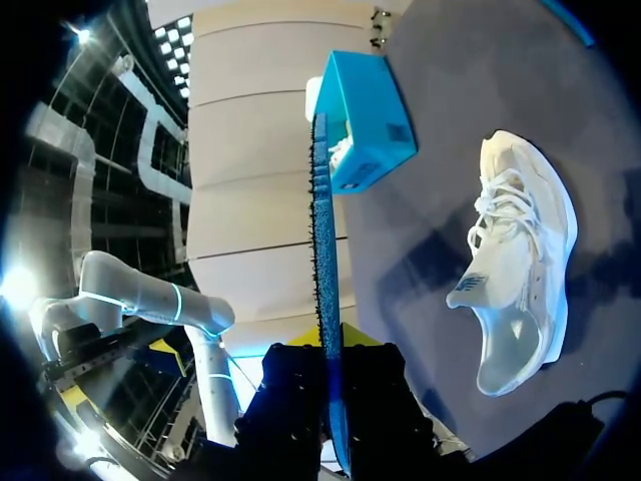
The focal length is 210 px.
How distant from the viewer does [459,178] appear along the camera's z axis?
288 millimetres

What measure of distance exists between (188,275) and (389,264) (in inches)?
259.46

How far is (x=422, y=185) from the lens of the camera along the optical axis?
15.37 inches

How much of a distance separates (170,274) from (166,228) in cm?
129.4

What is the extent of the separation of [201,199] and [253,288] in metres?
0.93

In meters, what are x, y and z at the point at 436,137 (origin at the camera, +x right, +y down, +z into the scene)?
(0.184, -0.198, 0.315)

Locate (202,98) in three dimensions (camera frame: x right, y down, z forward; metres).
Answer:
(-1.212, -1.358, 1.294)

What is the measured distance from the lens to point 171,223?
4690mm

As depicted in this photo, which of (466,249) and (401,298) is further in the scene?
(401,298)

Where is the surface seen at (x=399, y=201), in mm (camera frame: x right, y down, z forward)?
(156, -108, 487)

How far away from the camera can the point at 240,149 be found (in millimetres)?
1608

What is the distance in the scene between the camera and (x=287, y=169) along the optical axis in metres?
1.79

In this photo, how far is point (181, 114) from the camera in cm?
380.8

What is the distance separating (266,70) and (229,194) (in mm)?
1221

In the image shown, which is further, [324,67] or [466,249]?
[324,67]

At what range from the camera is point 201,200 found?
1584 mm

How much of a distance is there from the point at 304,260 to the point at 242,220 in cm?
61.0

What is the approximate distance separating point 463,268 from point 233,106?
80.79 inches

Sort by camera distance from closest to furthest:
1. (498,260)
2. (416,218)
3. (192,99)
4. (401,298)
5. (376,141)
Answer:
(498,260), (376,141), (416,218), (401,298), (192,99)

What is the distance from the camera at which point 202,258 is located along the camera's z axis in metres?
1.46

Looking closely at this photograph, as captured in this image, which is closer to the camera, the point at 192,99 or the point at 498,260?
the point at 498,260

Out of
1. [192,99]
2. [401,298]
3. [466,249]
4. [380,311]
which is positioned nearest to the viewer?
[466,249]

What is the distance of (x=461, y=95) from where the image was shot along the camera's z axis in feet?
0.73
